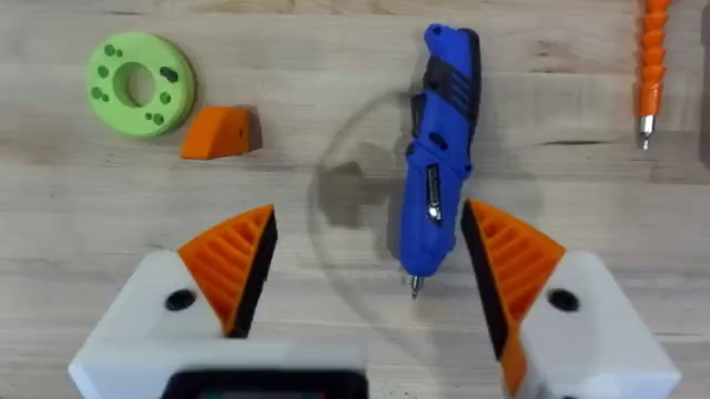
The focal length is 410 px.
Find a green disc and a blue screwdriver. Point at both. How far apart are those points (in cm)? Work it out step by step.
Green disc: at (134, 49), depth ≈ 34.0 cm
Blue screwdriver: at (445, 105), depth ≈ 31.6 cm
Difference across the image ≈ 26.1 cm
Depth difference = 34.0 - 31.6 = 2.4 cm
Straight-line distance = √(difference across the image² + depth difference²) = √(26.1² + 2.4²) = 26.2 cm
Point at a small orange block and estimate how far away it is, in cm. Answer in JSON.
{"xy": [217, 134], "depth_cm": 29.5}
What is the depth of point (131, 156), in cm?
37.5
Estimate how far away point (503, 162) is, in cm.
35.7
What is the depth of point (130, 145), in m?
0.373
